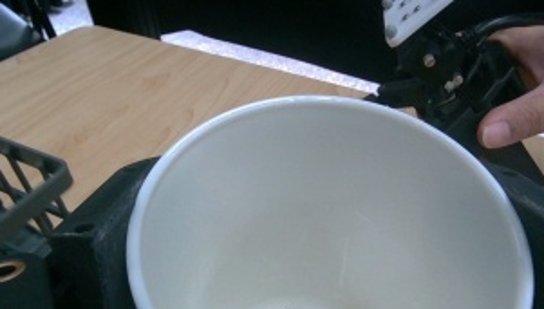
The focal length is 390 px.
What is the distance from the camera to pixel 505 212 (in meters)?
0.073

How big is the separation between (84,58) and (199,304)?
0.430 metres

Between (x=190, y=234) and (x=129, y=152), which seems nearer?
(x=190, y=234)

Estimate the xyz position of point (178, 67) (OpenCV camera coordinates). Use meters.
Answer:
(-0.102, -0.094, 0.431)

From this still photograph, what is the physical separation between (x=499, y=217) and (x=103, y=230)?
0.072 meters

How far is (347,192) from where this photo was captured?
99 millimetres

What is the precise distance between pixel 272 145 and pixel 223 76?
0.337 m

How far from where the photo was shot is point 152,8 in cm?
138.1

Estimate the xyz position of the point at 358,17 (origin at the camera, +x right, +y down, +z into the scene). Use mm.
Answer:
(242, -383, 1106)

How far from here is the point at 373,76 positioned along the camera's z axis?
1.180 m

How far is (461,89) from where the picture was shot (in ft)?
0.725

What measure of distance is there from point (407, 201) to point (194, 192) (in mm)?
49

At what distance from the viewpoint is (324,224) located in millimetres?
108

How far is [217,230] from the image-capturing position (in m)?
0.095

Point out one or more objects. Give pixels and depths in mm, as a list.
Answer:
- cup [328, 244]: 112 mm

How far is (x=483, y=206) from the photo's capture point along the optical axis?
0.076m

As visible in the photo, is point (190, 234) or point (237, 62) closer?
point (190, 234)

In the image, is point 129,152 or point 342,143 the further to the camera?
point 129,152
